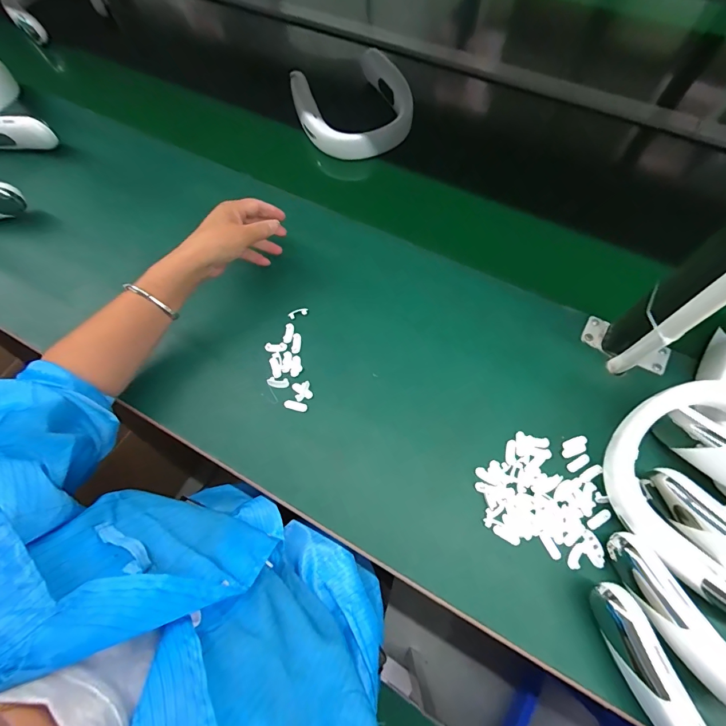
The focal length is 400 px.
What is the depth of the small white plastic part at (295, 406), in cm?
48.4
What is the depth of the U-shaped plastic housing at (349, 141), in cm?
66.6
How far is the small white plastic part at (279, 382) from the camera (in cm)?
49.4
